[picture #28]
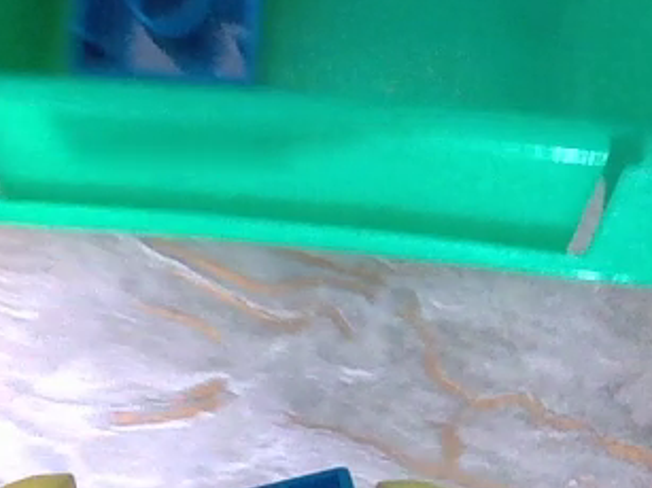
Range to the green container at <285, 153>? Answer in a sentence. It's 117mm away.
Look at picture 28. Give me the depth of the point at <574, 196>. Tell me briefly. Depth: 118mm.
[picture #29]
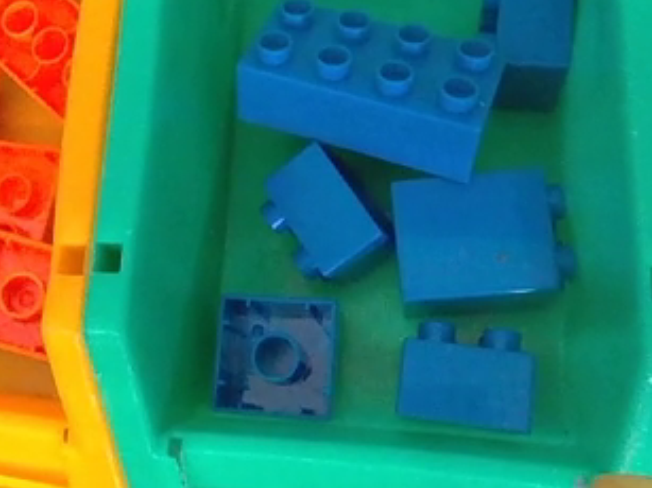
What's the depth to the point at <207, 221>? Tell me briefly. Close to 231mm.
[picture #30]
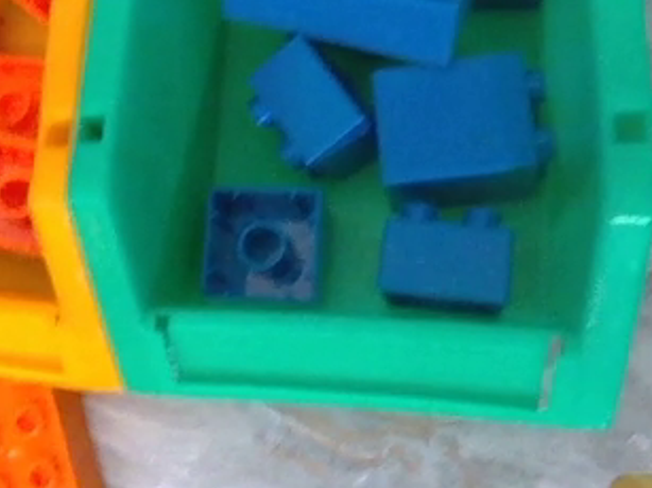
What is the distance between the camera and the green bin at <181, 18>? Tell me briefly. Somewhere near 219mm.
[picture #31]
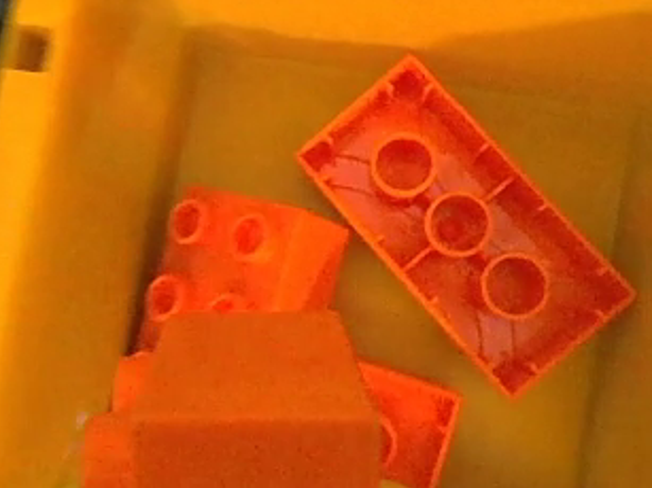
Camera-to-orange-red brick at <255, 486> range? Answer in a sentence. It's 57mm away.
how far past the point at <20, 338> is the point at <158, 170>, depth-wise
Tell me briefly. By about 50mm.
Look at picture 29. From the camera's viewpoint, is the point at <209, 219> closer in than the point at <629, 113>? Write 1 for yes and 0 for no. 0
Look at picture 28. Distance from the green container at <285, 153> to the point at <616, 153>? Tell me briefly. 44mm or so.
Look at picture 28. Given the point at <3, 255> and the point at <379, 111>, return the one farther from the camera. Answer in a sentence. That would be the point at <3, 255>.
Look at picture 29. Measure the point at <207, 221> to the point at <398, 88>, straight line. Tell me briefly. Around 66mm, point to point.
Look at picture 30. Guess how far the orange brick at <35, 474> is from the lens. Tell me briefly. Maybe 229mm.
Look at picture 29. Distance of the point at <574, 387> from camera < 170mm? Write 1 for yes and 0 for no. 0
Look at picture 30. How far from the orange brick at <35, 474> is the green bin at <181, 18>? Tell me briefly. Approximately 134mm.
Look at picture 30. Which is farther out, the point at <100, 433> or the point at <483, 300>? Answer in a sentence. The point at <100, 433> is further away.
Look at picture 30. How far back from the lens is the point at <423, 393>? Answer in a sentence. That's 203mm.
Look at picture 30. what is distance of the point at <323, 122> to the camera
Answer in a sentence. The point at <323, 122> sits about 220mm away.
